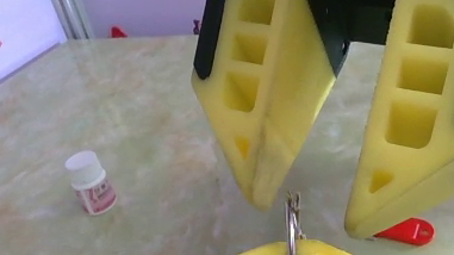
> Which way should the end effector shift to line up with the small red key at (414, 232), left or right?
Right.
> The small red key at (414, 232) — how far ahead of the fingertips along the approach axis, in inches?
6.7 in.
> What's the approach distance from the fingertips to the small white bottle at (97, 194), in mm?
230 mm.
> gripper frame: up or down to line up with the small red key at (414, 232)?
Down.
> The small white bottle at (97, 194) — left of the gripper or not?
Yes.
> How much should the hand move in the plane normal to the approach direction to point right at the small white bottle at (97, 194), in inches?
Left 6.5 in; down 7.8 in.
